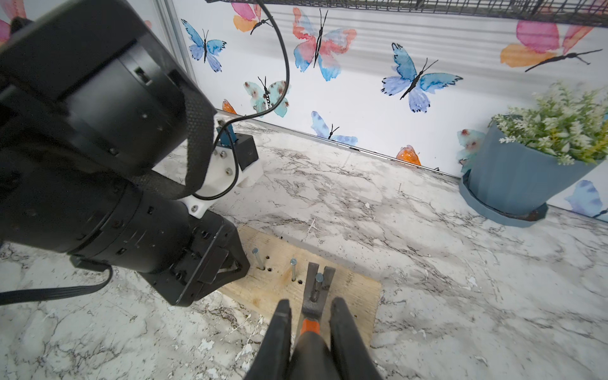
depth to the spot at (333, 197) (m): 0.41
viewer distance to the spot at (271, 51) (m): 0.52
camera range to the spot at (232, 234) (m): 0.19
the spot at (62, 363) camera distance (m): 0.23
nearer of the spot at (411, 210) and the spot at (135, 19): spot at (135, 19)
